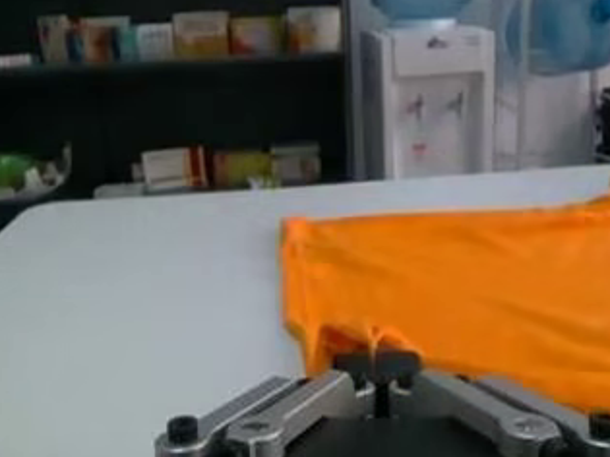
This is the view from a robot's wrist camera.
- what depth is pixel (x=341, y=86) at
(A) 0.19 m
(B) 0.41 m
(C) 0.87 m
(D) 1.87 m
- D
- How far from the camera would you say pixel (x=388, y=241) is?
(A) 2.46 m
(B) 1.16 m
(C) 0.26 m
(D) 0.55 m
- D
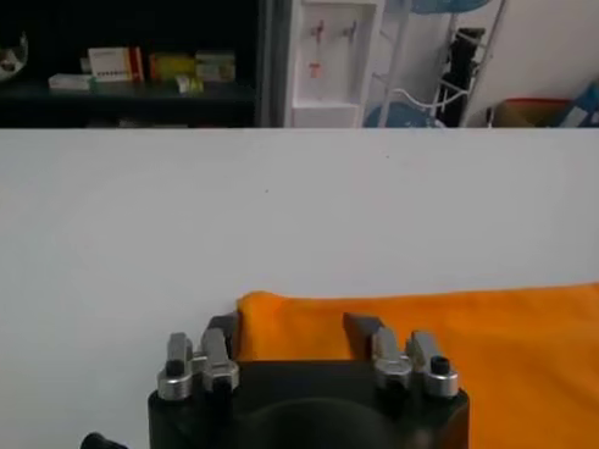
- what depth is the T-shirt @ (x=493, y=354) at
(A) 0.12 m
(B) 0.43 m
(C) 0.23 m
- C
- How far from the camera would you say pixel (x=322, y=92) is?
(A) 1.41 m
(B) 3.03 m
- A
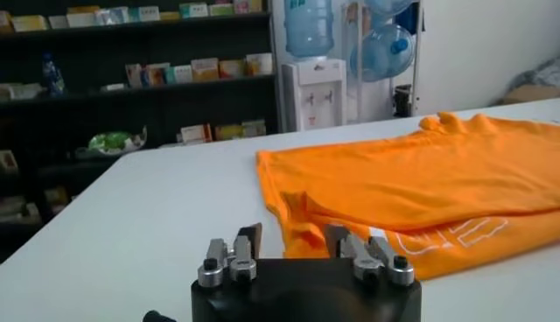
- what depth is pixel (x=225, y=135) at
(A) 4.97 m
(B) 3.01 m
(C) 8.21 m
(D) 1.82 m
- D
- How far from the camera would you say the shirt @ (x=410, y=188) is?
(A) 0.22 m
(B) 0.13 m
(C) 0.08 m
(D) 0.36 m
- D
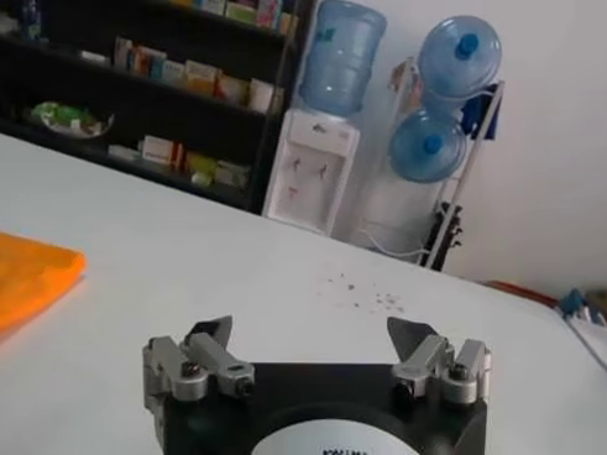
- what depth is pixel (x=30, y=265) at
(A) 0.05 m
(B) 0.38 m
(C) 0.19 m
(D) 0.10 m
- B
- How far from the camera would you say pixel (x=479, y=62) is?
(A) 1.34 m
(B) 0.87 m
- A
